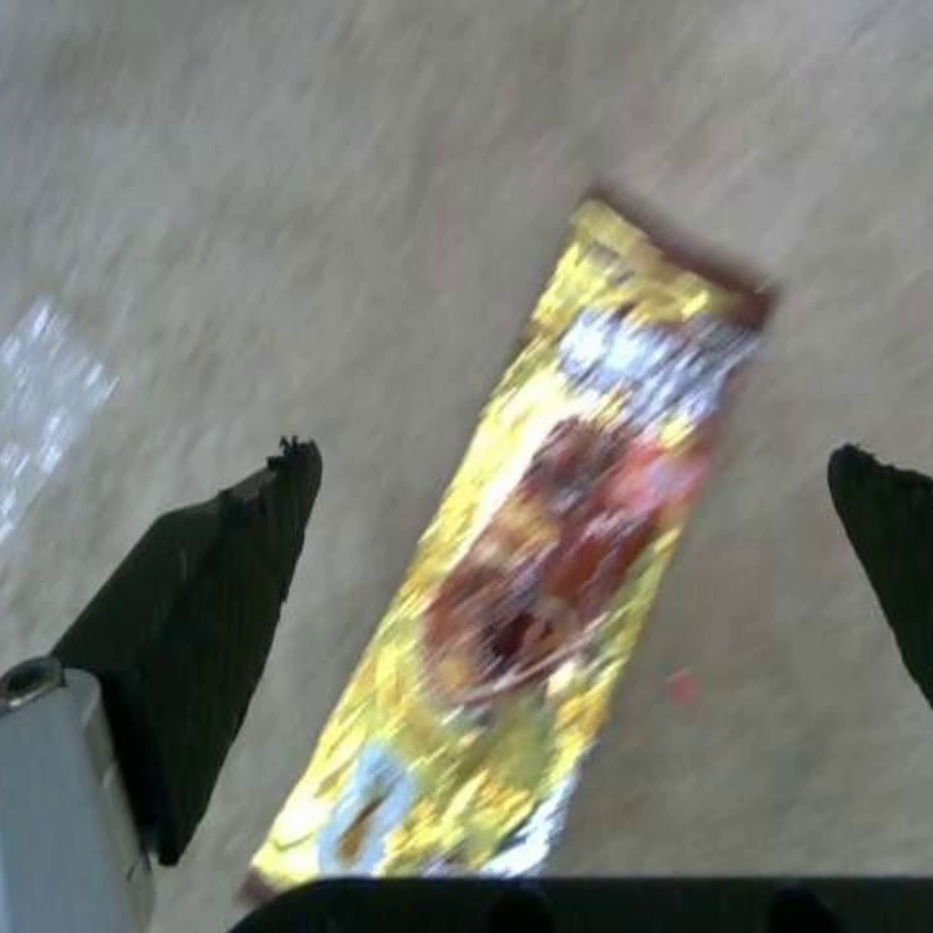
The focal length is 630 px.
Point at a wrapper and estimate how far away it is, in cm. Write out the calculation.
Location: (539, 610)
Edge pixels: (419, 539), (633, 646)
Span in pixels = √((633 - 419)² + (646 - 539)²) = 239 px
Real span ≈ 7.5 cm
Depth = focal length · real span / span in pixels = 630 · 7.5 / 239 = 19.8 cm
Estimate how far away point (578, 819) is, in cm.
19.8
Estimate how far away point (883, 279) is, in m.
0.22
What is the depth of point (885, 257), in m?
0.23
